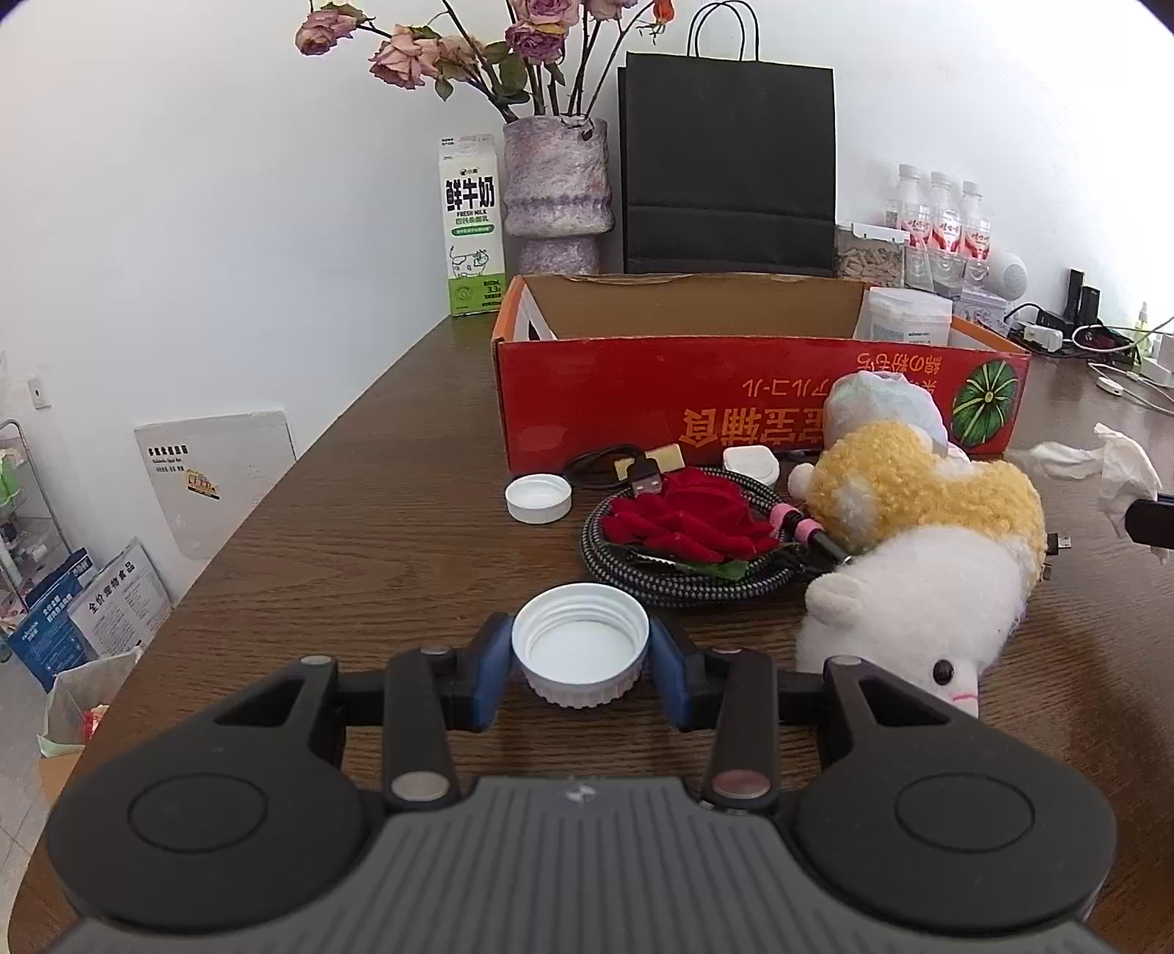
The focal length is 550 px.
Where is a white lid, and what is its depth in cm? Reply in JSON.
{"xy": [536, 498], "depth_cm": 24.6}
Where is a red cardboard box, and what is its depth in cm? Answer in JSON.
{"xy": [698, 362], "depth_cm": 24.8}
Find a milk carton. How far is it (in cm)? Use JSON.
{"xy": [470, 187], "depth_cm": 57.4}
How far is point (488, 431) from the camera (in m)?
0.335
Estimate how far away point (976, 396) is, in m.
0.263
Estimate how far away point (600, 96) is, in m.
0.574
